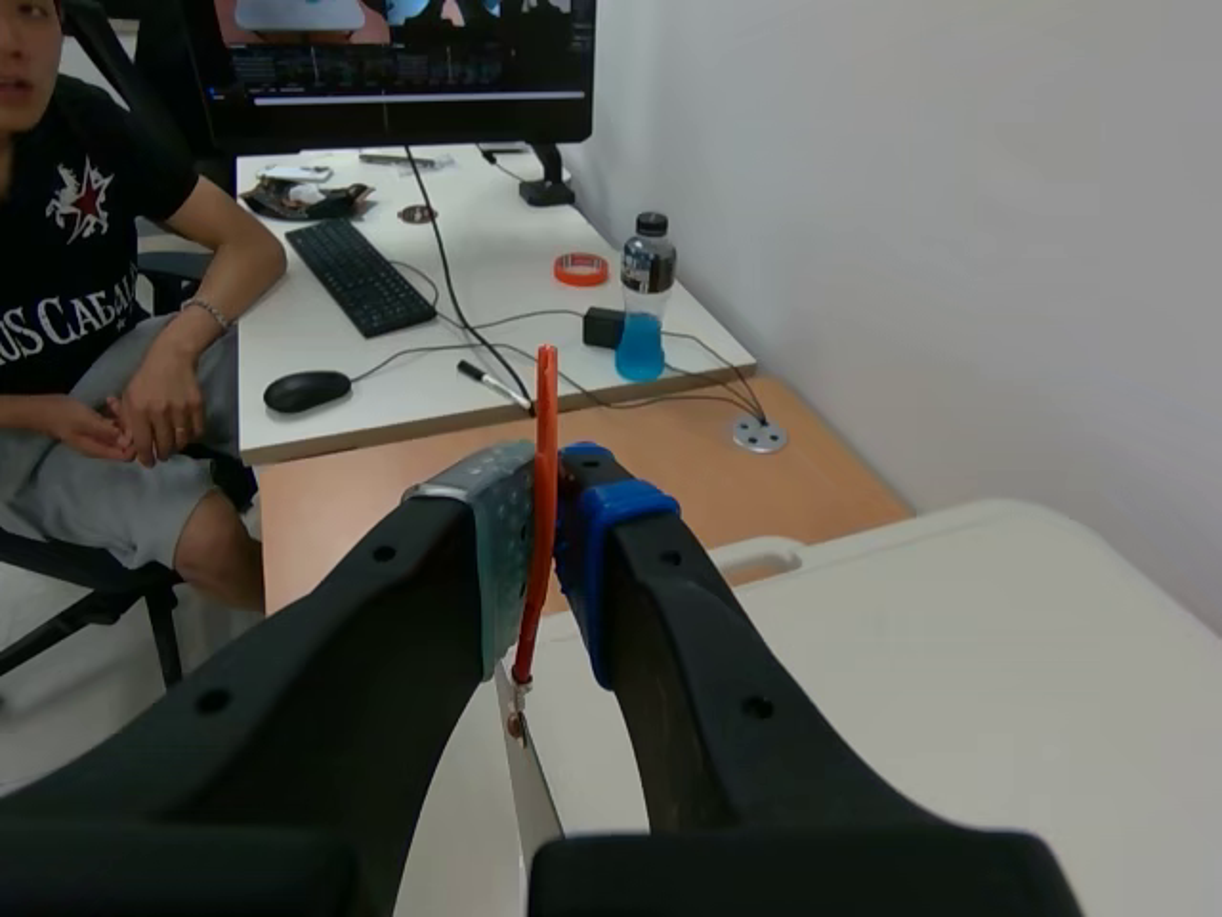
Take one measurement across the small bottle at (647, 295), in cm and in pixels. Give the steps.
Physical size ≈ 22.3 cm
Endpoints: (642, 381), (652, 213)
Size in pixels = sqrt((652 - 642)^2 + (381 - 213)^2) = 168 px
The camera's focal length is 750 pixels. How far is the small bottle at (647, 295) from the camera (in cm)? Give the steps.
Distance from the camera = focal length * physical size / size in pixels = 750 * 22.3 / 168 = 99.6 cm
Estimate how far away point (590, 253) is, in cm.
131.1
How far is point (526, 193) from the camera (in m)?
1.49
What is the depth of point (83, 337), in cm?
103.1
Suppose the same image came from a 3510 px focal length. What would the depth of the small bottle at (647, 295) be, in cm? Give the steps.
Distance from the camera = focal length * physical size / size in pixels = 3510 * 22.3 / 168 = 465.9 cm
